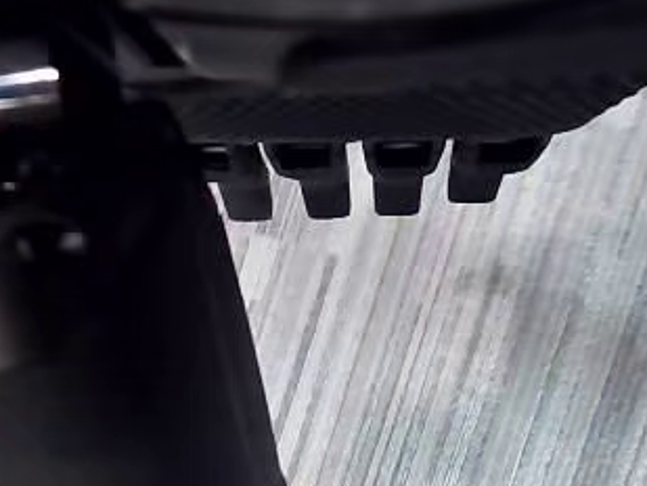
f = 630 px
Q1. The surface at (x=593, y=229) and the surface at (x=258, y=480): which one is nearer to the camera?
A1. The surface at (x=258, y=480)

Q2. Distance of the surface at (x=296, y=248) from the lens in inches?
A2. 25.8 inches

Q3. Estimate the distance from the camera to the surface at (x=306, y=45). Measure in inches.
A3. 2.0 inches

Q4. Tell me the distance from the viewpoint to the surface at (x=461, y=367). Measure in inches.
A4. 22.2 inches

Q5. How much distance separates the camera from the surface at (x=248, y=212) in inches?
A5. 5.0 inches

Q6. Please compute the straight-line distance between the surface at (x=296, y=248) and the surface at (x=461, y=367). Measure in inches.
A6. 8.2 inches

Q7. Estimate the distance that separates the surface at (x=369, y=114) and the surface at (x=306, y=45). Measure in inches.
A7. 0.6 inches

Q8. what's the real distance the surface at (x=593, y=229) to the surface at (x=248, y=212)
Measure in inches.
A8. 19.4 inches

